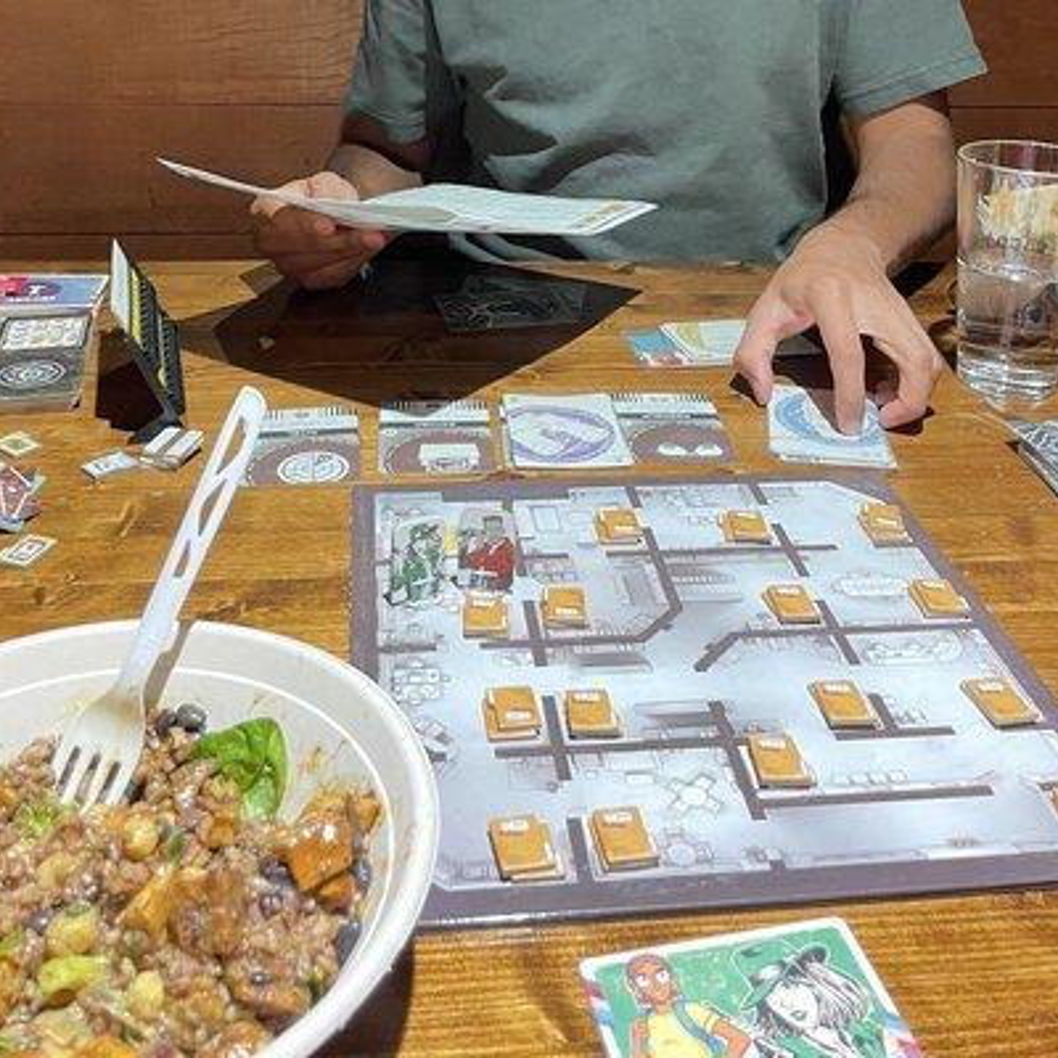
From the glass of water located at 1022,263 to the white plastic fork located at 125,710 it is 501 millimeters.
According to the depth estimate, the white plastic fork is 679 millimeters from the camera.
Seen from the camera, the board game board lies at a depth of 740 millimeters.
